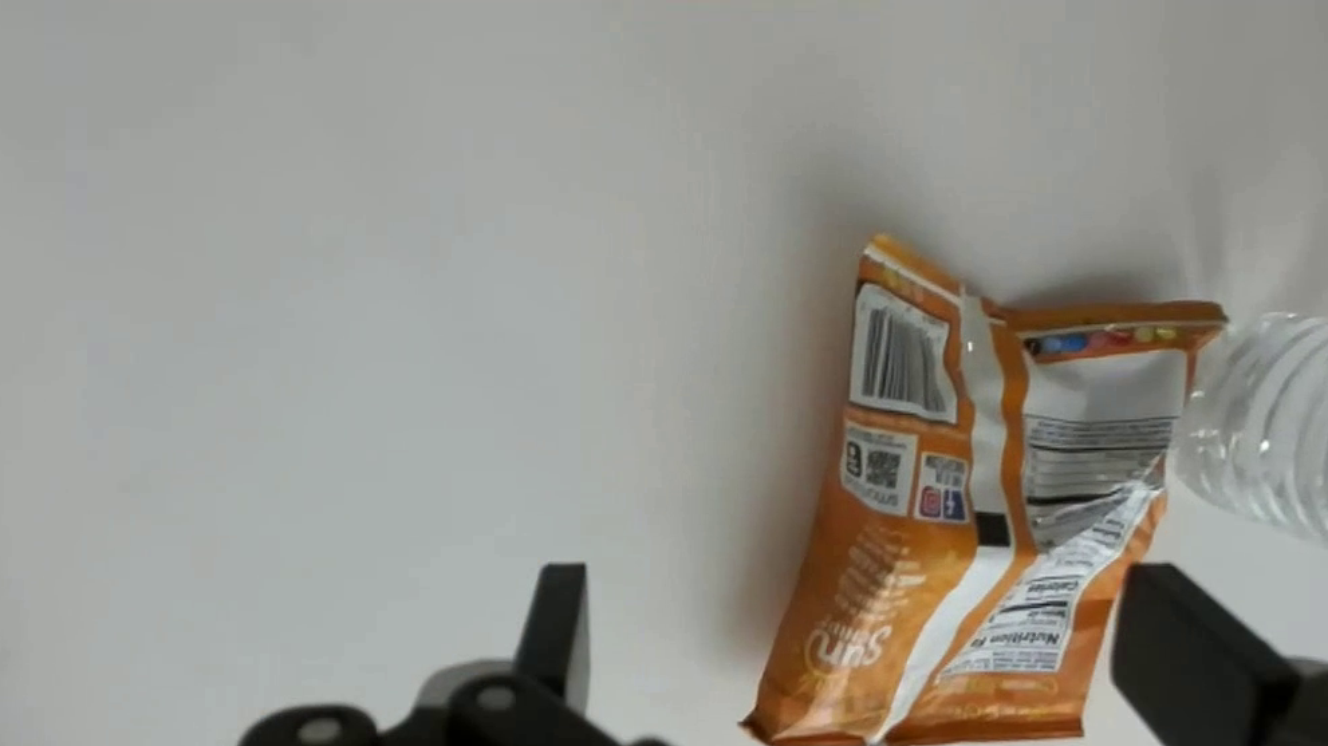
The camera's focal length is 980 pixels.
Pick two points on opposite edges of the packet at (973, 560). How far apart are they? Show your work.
Actual size ≈ 13.8 cm
Edge pixels: (928, 742), (1037, 310)
Size in the image = √((1037 - 928)² + (742 - 310)²) = 446 px
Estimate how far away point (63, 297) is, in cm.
24.6
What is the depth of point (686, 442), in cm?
28.9
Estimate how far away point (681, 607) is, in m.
0.302
